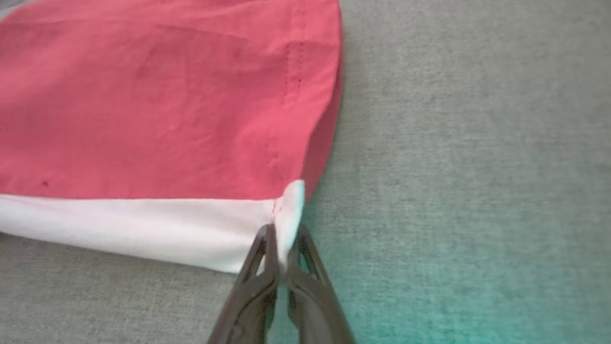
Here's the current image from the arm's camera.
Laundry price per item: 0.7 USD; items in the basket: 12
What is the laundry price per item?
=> The laundry price is 0.7 USD per item.
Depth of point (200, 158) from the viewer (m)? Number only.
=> 0.113
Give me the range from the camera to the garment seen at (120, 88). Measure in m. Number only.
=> 0.114
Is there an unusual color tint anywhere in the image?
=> Yes, there is a teal tint toward the lower right.
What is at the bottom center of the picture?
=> It is a dark gripper with its jaws pinching the edge of some fabric.
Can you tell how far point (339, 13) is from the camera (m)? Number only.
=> 0.131
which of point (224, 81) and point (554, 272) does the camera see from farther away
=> point (224, 81)
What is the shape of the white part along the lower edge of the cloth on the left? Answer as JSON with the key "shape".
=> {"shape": "long narrow strip"}
